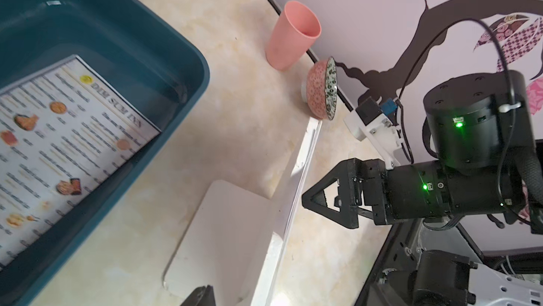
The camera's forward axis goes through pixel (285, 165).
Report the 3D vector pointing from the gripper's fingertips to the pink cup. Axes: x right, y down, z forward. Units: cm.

(-0.8, -24.8, 36.6)

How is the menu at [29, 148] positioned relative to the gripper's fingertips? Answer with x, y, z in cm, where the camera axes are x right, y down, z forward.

(-28.7, -6.1, 18.0)

